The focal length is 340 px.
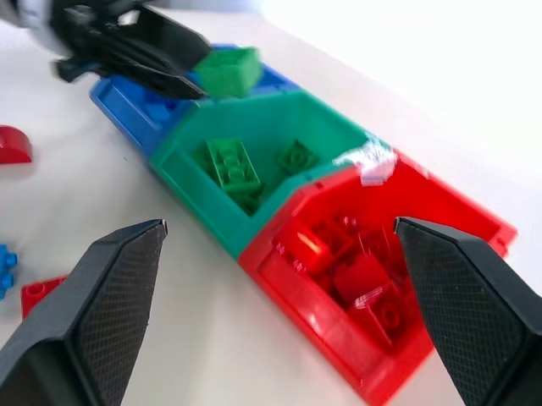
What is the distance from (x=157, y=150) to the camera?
0.273 meters

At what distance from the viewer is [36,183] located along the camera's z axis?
0.265 metres

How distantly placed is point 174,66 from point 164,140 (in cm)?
7.4

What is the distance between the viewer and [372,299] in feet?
0.685

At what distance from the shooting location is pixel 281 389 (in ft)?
0.635

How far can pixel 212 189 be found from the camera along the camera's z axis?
24.9 cm

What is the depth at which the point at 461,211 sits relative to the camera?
0.268m

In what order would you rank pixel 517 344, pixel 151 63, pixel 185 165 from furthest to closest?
1. pixel 185 165
2. pixel 151 63
3. pixel 517 344

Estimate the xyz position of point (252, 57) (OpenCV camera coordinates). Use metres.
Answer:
(-0.009, -0.095, 0.220)

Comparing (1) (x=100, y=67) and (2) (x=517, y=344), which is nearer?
(2) (x=517, y=344)

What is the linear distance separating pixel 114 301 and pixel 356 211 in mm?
245

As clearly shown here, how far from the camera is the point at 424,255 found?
0.085 metres

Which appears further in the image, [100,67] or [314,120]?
[314,120]

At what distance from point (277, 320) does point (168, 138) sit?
16.4cm

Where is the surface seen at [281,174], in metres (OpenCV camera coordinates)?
(0.015, -0.028, 0.347)

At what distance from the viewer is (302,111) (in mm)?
350

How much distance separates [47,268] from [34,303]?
1.61 inches

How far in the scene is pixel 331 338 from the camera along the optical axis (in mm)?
199

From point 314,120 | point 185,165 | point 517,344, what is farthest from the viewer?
point 314,120

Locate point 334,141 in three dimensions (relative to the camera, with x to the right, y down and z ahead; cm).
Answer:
(6.7, -5.9, 33.1)

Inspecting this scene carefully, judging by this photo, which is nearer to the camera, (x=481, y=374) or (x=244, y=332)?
(x=481, y=374)

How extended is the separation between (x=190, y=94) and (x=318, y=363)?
0.193 metres

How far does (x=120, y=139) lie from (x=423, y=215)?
294 millimetres
